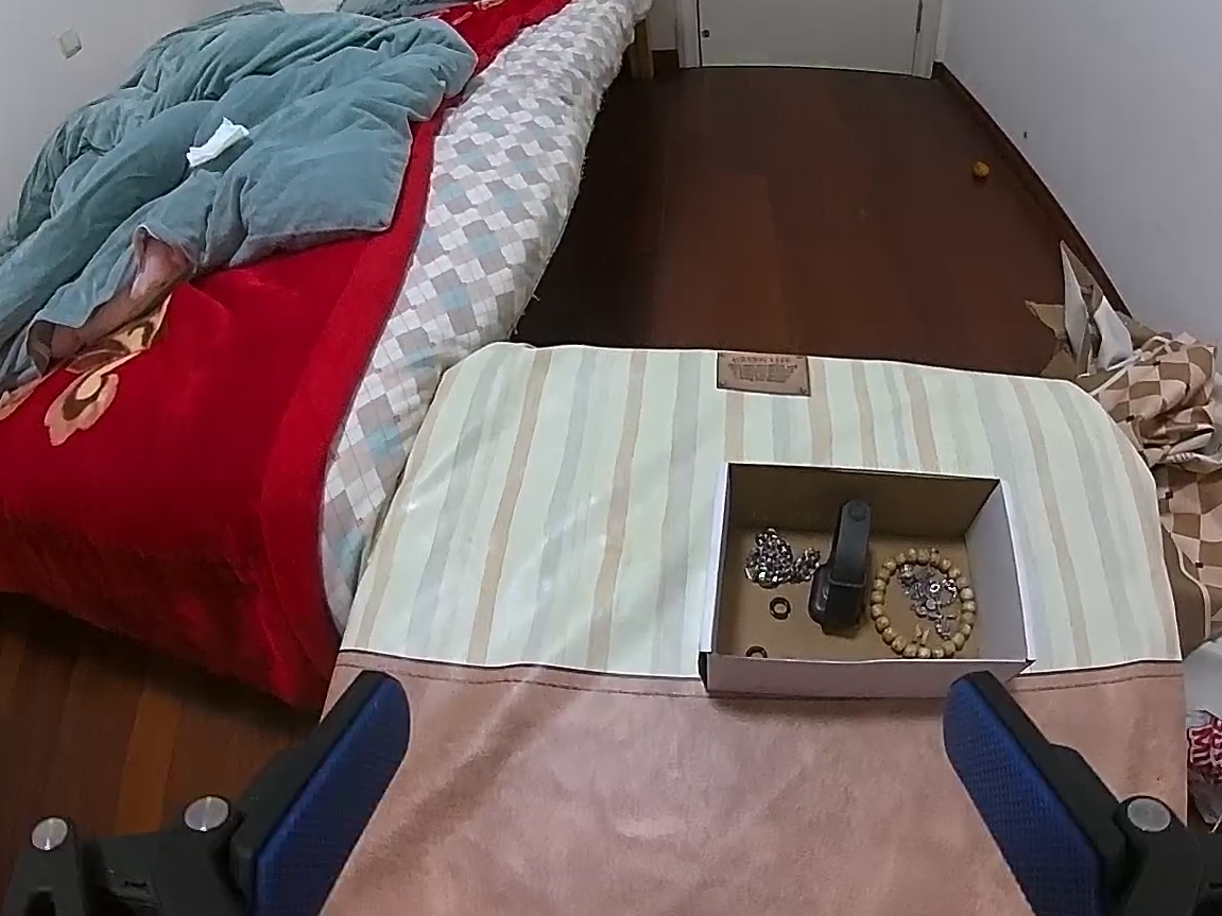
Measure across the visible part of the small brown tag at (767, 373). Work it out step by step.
Physical size: about 7.6 cm
Endpoints: (717, 370), (809, 376)
Apparent size = sqrt((809 - 717)^2 + (376 - 370)^2) = 92 px
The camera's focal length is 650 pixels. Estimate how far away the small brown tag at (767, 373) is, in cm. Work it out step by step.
Distance from the camera = focal length * physical size / apparent size = 650 * 7.6 / 92 = 53.7 cm
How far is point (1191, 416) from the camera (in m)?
0.68
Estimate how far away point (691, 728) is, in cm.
36.9
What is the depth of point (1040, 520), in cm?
43.2
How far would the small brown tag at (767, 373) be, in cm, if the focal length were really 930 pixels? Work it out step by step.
Distance from the camera = focal length * physical size / apparent size = 930 * 7.6 / 92 = 76.8 cm
